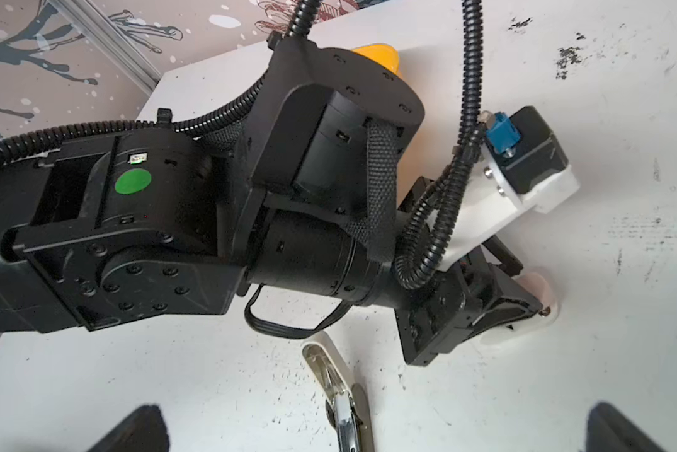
Rotate this picture by 180°. Which side is the opened stapler seen at (349, 425) on relative to the pale pink mini stapler seen at (539, 290), right or left?
A: right B: left
-> A
Which way, right or left in the camera view, would the pale pink mini stapler seen at (539, 290) need to slide to close the horizontal gap with the opened stapler seen at (349, 425)?
A: left B: right
-> A
